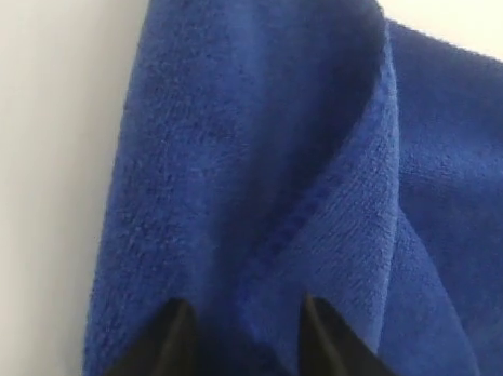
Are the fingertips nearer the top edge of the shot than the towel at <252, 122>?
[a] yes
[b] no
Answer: [b] no
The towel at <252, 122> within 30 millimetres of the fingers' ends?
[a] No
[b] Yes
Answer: [a] No
